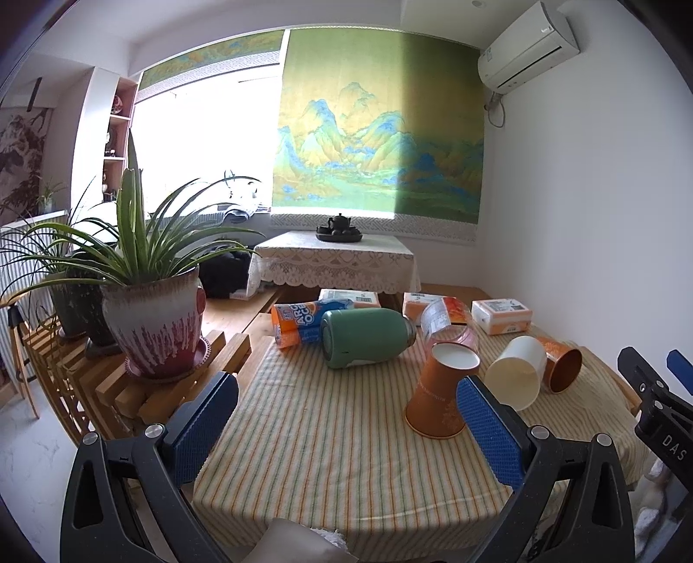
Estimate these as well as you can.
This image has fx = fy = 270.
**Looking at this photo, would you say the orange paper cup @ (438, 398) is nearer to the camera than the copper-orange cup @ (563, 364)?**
yes

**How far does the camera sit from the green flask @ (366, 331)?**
0.337 metres

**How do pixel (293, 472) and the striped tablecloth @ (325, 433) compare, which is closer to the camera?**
pixel (293, 472)

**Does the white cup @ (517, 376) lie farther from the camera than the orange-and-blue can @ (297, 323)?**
no

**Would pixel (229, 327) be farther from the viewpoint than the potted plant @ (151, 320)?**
yes

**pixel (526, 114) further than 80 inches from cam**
no

